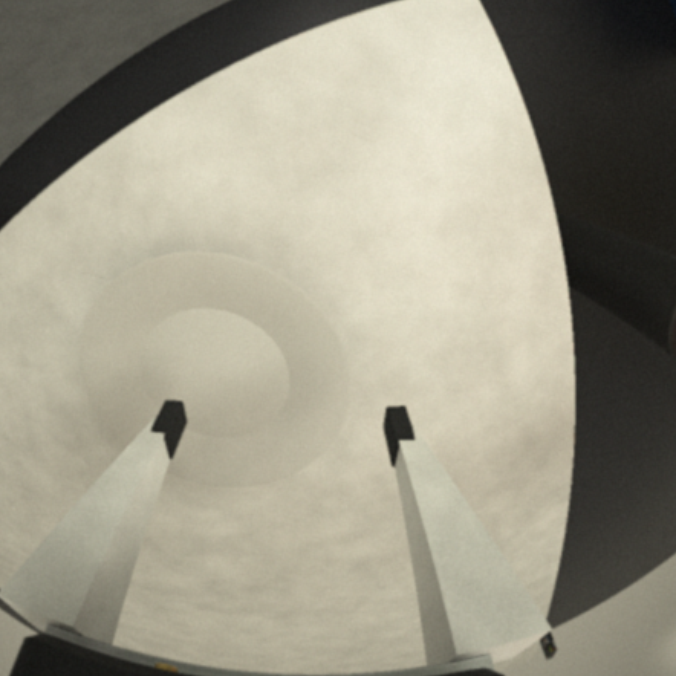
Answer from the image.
Question: in gripper frame, up/down to point (x=190, y=415) in centimeters? Roughly is fine. Answer in a sentence.
Answer: Move 7cm down.

Question: How far is point (x=190, y=415) from where the picture was taken in centimeters? Roughly is fine. Tell me briefly.
Answer: Approximately 26cm.

Question: To aim at point (x=335, y=468), where should the TCP go, across and up or down in centimeters? Roughly is fine. Answer in a sentence.
Answer: 3cm right and 13cm down should do it.

Question: Camera distance of point (x=335, y=468) in centimeters? Roughly is fine. Tell me briefly.
Answer: 29cm.

Question: In the wrist image, what vertical offset does point (x=347, y=309) have from the end effector's pointing axis in centimeters? Roughly is fine. Answer in a sentence.
Answer: Go 1cm up.

Question: How much reach is still needed along the approach axis to get level with point (x=347, y=309) in centimeters? Roughly is fine. Tell me briefly.
Answer: Approx. 9cm.

